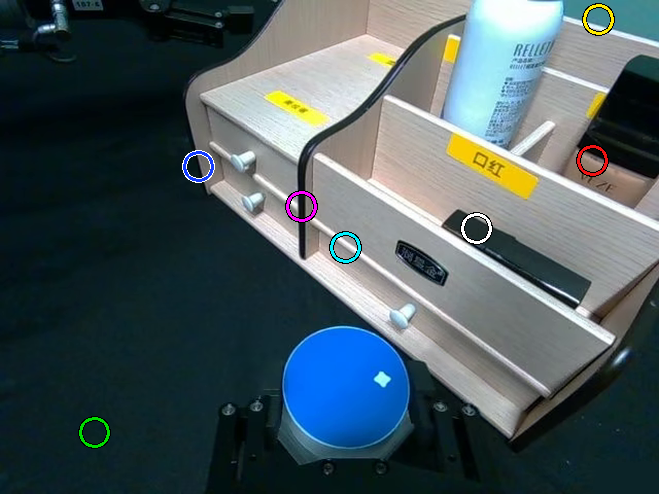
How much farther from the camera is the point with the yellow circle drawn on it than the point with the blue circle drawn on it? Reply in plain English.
The camera's distance to the point with the yellow circle drawn on it is greater than its distance to the point with the blue circle drawn on it by 5.6 cm.

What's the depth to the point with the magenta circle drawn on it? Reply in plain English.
The z-distance from the camera to the point with the magenta circle drawn on it is 24.4 cm.

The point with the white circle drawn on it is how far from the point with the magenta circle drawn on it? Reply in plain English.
Straight-line distance, the point with the magenta circle drawn on it to the point with the white circle drawn on it: 10.1 cm.

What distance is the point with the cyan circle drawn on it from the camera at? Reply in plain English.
In camera coordinates, the point with the cyan circle drawn on it has a depth of 24.1 cm.

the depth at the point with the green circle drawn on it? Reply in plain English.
From the look of it, the point with the green circle drawn on it is 20.5 cm from the camera.

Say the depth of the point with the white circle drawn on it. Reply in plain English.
The point with the white circle drawn on it is at a depth of 22.0 cm.

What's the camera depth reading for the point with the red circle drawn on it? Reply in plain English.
The point with the red circle drawn on it appears at a camera distance of 20.0 cm.

